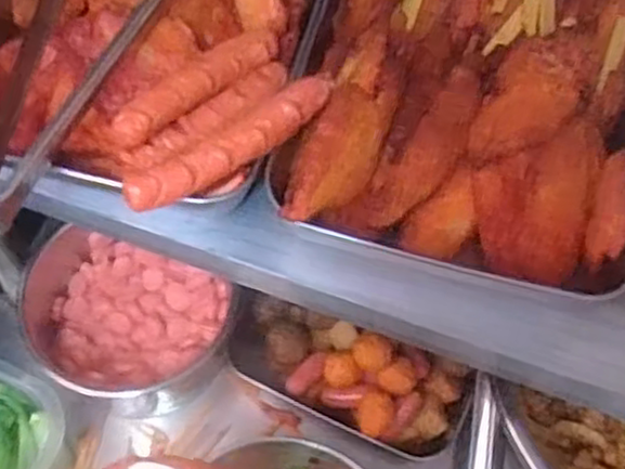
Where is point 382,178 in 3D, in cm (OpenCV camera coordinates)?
(3.7, -3.0, 40.1)

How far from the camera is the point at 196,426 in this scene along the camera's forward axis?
0.619 m

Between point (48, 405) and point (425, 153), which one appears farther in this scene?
point (48, 405)

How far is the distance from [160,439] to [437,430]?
21.8cm

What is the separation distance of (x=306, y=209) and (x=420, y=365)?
0.916 ft

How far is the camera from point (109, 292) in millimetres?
618

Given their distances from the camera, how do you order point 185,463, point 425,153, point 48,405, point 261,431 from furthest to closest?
point 261,431 > point 48,405 > point 425,153 > point 185,463

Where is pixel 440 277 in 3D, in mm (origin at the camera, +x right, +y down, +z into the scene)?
(71, 24, 419)

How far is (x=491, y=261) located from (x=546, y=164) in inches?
2.37

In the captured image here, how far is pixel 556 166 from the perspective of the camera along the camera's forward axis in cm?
40.7

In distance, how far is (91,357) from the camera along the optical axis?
22.76 inches

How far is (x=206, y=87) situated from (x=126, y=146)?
0.055 meters

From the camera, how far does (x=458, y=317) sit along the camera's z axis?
432 millimetres

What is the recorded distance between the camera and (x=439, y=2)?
0.434 meters

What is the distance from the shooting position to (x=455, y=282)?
16.51 inches

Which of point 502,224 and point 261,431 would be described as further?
point 261,431

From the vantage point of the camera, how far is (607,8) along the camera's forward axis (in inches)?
17.10

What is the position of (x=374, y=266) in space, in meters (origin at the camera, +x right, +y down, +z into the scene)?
(0.035, 0.018, 0.425)

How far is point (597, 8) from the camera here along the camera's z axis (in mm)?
432

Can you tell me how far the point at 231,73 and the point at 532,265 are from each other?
0.193m

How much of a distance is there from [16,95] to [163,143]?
0.082m

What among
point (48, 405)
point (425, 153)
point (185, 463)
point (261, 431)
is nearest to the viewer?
point (185, 463)

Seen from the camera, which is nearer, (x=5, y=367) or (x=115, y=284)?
(x=5, y=367)
